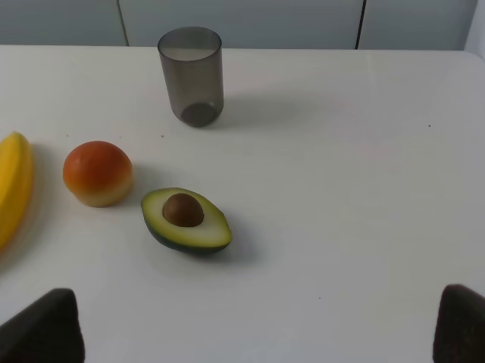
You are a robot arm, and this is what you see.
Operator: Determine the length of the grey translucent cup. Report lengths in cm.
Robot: 11.5
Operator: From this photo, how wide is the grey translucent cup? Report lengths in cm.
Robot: 6.6
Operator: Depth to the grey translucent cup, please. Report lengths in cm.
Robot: 50.0
